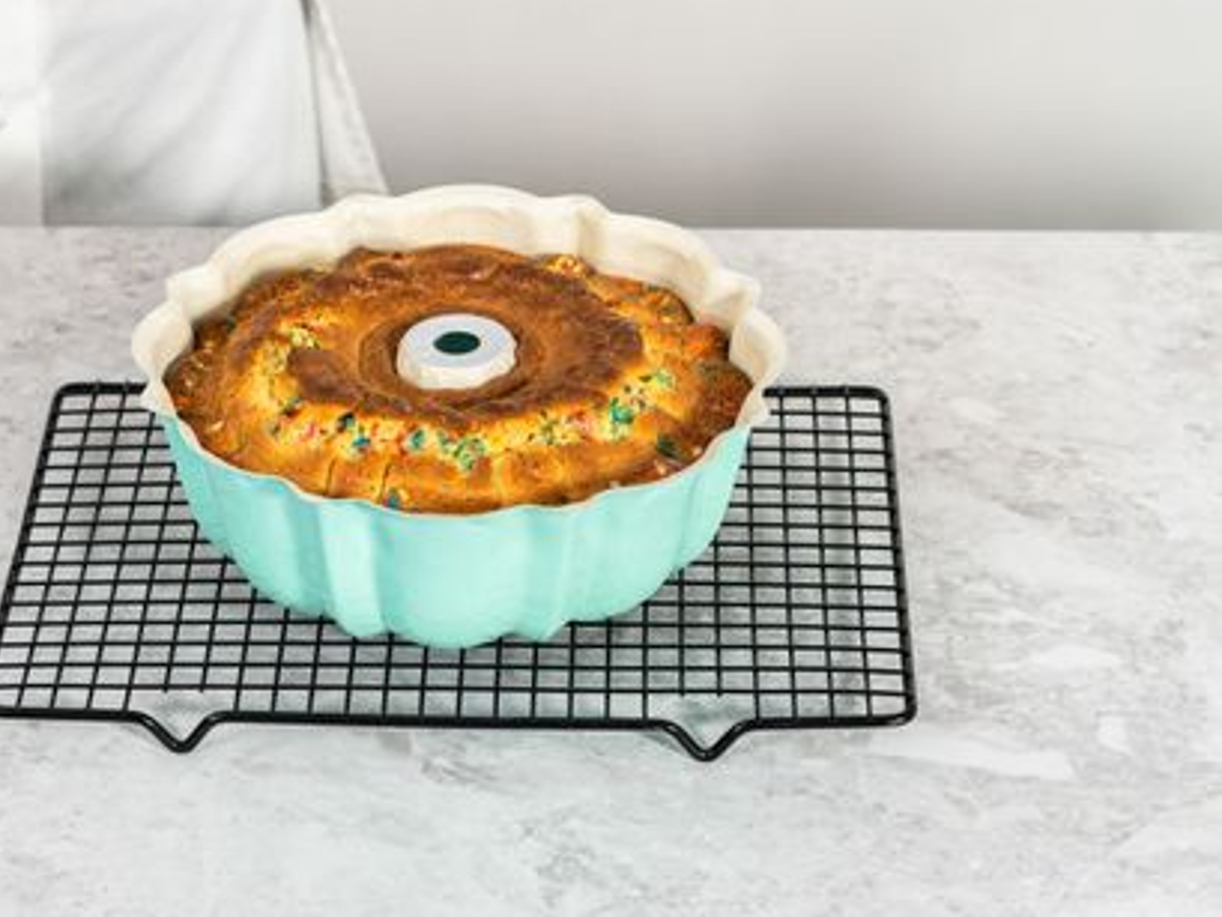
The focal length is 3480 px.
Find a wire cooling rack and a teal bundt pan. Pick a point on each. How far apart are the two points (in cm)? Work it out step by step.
Wire cooling rack: at (631, 670), depth ≈ 142.3 cm
Teal bundt pan: at (464, 548), depth ≈ 136.5 cm
Gap in the image plane ≈ 8.7 cm
Depth gap = 142.3 - 136.5 = 5.8 cm
Total distance = √(gap in the image plane² + depth gap²) = √(8.7² + 5.8²) = 10.5 cm
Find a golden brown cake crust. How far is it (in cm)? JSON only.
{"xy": [479, 437], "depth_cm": 138.7}
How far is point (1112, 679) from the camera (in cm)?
143.5
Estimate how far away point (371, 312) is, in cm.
148.2
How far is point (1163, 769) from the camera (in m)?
1.39
